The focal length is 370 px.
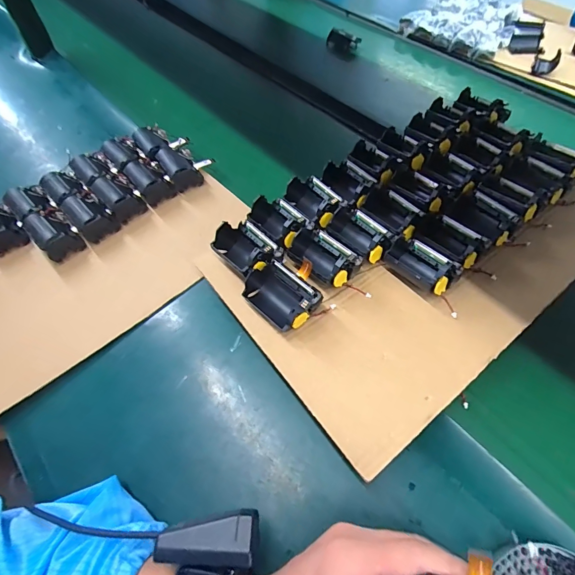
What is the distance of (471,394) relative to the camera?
1.277 ft

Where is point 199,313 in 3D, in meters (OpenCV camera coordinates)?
(-0.110, 0.032, 0.458)

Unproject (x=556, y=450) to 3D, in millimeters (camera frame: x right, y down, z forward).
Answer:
(266, 161, 359)

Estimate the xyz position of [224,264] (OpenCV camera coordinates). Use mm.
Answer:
(-70, -26, 411)

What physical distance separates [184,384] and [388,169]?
361 millimetres

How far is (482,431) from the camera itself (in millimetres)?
374

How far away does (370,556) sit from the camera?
234 millimetres

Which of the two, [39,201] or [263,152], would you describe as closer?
[39,201]

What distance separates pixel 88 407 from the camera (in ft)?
1.37

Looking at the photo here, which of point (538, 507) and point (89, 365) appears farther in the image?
point (89, 365)

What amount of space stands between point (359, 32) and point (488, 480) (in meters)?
0.96

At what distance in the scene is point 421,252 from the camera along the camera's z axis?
0.41 meters

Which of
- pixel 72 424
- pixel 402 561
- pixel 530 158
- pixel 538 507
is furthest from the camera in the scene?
pixel 530 158

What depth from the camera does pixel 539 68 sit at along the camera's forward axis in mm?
709

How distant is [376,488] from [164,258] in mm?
447

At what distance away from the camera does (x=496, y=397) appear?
0.38 metres

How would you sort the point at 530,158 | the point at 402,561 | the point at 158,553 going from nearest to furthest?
the point at 402,561
the point at 158,553
the point at 530,158

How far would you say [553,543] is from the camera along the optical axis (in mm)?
307

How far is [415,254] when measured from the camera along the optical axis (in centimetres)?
41.8

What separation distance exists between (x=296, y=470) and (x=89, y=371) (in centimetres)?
26.5

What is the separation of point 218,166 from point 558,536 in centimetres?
59.3

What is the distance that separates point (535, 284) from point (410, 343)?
168mm
